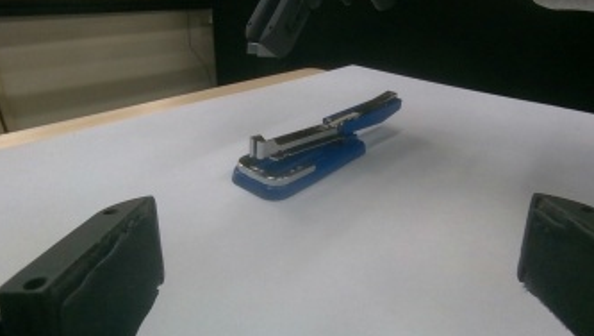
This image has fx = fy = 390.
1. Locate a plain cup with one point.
I can't find the plain cup in this picture.
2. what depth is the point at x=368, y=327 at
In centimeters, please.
About 19.4 cm.
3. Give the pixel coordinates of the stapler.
x=307, y=151
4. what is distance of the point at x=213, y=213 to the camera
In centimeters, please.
Looks like 28.2 cm.
